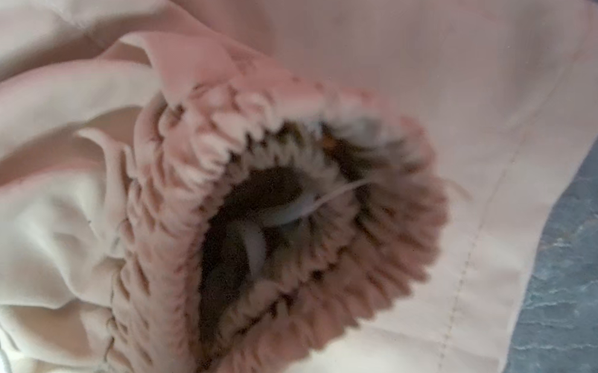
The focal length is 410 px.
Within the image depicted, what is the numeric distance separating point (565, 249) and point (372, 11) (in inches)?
5.16

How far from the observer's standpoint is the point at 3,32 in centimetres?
10.4

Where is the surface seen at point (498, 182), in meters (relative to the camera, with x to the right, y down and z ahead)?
(0.071, -0.001, 0.183)

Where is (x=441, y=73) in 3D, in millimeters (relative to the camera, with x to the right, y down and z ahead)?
(49, -39, 171)

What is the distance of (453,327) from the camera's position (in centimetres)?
18.5

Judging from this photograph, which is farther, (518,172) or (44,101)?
(518,172)

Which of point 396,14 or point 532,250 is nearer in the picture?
point 396,14

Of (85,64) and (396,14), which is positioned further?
(396,14)

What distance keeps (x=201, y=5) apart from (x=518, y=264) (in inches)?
6.09

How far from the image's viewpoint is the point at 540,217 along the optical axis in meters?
0.19

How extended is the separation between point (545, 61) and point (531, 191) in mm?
45

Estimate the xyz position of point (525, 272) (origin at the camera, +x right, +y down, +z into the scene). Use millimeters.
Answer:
(85, 32, 196)

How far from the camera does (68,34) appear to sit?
4.42 inches

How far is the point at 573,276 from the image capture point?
8.55 inches

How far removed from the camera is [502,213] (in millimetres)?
186

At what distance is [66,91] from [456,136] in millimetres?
140

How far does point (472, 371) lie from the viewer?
0.627ft

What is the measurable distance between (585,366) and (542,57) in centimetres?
13.1

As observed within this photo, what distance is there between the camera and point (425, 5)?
167mm

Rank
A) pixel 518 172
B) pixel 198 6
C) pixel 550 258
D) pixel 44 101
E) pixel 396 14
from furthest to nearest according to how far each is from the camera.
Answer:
1. pixel 550 258
2. pixel 518 172
3. pixel 396 14
4. pixel 198 6
5. pixel 44 101

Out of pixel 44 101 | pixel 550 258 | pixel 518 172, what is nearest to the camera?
pixel 44 101

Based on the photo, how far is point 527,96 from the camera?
180 millimetres
